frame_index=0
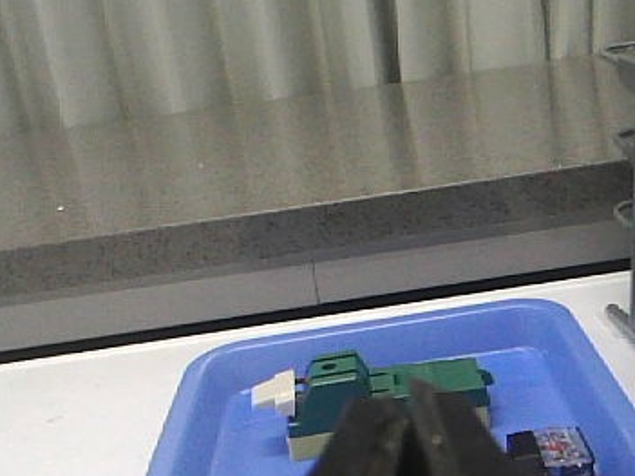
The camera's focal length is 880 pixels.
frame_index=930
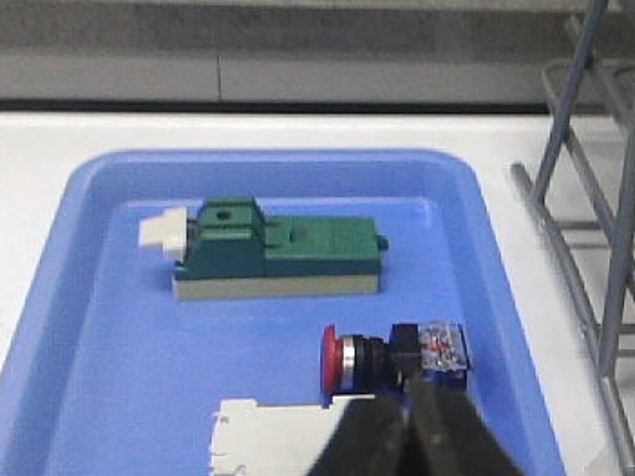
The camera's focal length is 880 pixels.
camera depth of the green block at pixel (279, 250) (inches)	20.5
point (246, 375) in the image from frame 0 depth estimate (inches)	24.6
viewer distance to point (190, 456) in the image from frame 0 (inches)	20.5
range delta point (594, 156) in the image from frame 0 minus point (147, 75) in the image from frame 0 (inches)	-23.4
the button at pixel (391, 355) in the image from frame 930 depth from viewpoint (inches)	18.0
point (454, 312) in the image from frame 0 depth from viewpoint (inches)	24.4
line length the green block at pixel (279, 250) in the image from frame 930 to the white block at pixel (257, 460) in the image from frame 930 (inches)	6.1
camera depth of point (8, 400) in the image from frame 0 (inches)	27.1
